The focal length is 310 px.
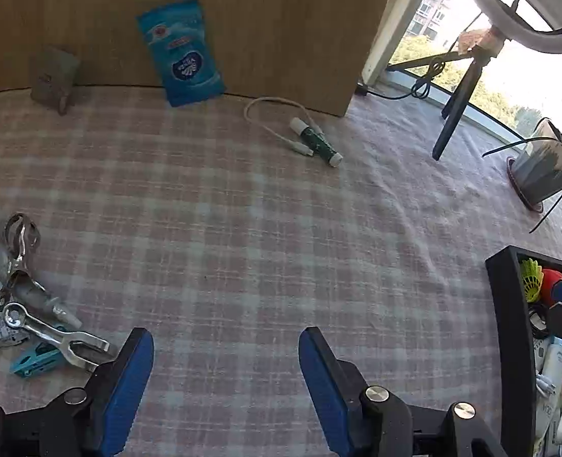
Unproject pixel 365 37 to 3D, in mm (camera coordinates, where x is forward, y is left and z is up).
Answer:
(291, -101, 208)

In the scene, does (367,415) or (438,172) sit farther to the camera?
(438,172)

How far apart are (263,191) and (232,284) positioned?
92 mm

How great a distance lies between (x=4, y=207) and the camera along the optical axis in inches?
7.66

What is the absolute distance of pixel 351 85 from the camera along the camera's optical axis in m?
0.338

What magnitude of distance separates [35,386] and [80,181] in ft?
0.572

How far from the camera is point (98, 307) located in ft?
0.621

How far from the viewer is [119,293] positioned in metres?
0.199

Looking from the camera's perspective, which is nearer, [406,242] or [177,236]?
[177,236]

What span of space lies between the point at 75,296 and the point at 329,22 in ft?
1.135

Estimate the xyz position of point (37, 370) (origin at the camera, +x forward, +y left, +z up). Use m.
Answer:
(0.151, 0.164, -0.098)

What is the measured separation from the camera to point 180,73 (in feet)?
0.929

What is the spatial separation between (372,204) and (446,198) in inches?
5.17

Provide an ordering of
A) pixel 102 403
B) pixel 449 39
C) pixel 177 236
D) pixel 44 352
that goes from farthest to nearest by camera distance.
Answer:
pixel 449 39
pixel 177 236
pixel 44 352
pixel 102 403

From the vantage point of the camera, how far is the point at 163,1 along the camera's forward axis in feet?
0.765

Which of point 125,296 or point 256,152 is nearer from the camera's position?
point 125,296

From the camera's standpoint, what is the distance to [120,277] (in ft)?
0.671

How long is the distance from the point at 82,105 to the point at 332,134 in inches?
11.02

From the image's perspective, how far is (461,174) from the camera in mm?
405

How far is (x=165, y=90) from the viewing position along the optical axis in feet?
1.015

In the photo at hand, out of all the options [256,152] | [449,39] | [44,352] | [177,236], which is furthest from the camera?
[449,39]

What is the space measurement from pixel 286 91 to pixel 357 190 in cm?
13.8

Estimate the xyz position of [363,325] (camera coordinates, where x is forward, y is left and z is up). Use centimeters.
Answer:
(24.5, -7.0, -7.8)
